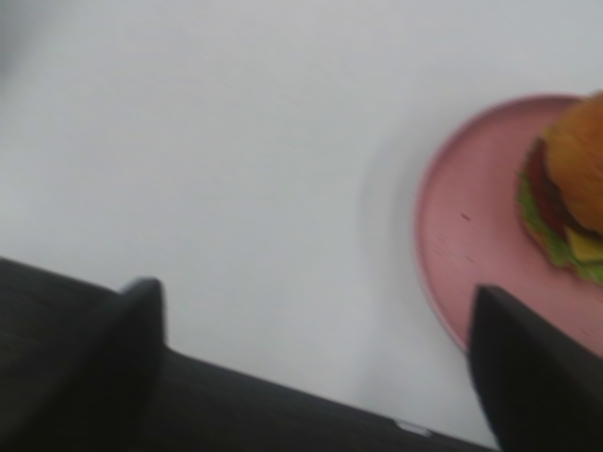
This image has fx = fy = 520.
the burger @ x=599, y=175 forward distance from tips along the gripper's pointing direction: 161 millimetres.
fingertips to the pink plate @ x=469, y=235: 242 millimetres.
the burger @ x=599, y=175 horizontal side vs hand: Right.
